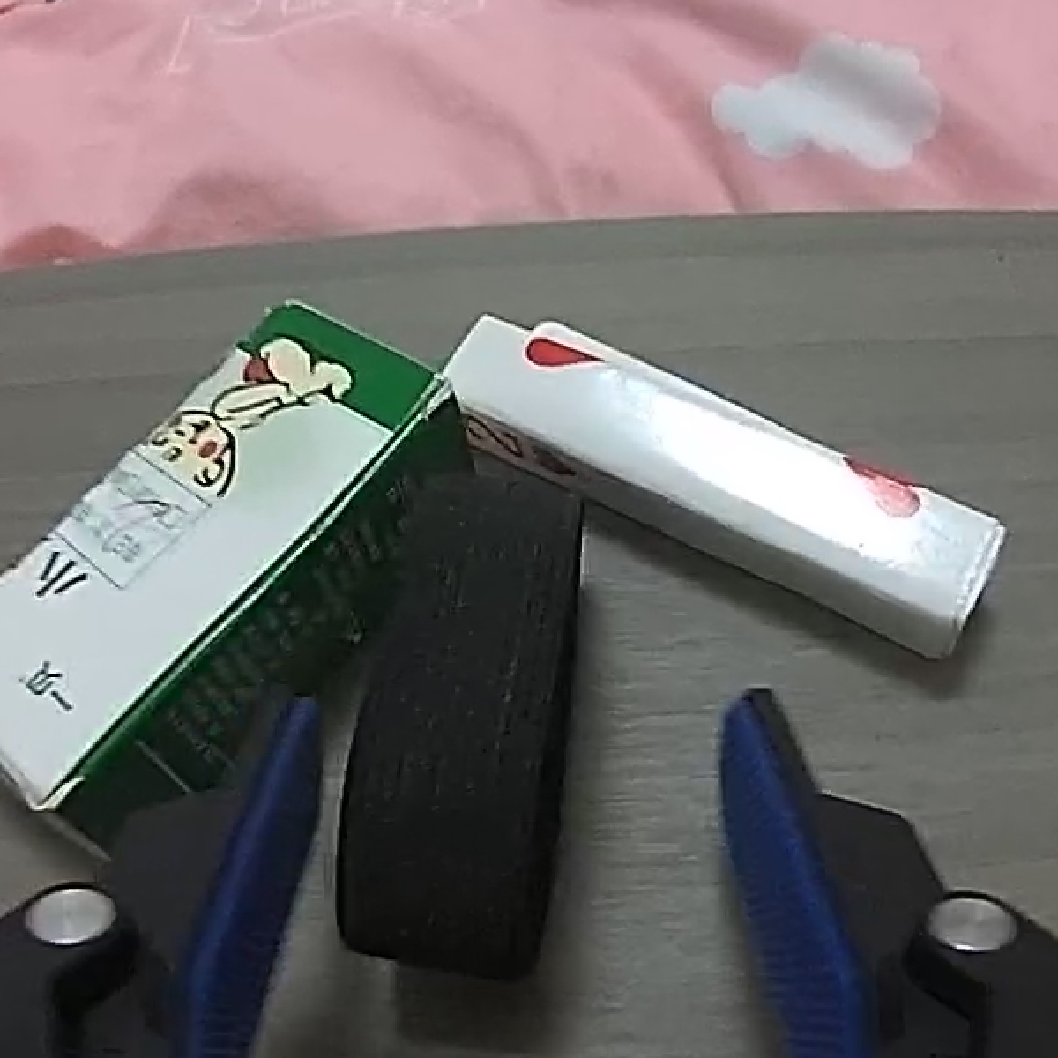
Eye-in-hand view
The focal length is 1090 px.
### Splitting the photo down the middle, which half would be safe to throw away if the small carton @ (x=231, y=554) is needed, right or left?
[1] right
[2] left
1

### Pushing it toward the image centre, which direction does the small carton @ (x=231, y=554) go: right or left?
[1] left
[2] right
2

